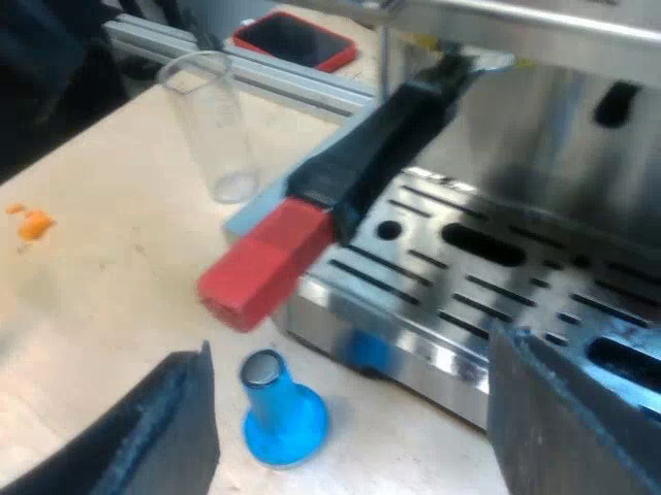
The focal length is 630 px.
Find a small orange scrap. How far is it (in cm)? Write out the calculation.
Position in the image: (35, 224)
Edge pixels: (21, 237), (44, 212)
Size in the image = sqrt((44 - 21)**2 + (237 - 212)**2) = 34 px
True size ~ 2.9 cm
Depth = focal length * true size / size in the image = 630 * 2.9 / 34 = 53.7 cm
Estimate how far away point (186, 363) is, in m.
0.104
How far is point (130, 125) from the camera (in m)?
0.657
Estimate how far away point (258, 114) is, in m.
0.626
